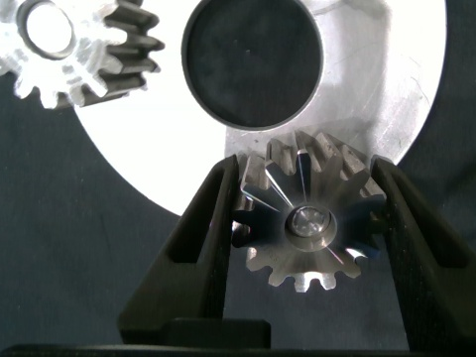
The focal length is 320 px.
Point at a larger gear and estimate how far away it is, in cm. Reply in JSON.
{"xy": [311, 202], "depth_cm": 9.8}
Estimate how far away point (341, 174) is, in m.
0.10
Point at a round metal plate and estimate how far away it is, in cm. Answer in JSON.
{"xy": [162, 142], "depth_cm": 12.8}
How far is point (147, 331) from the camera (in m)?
0.06
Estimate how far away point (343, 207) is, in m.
0.10
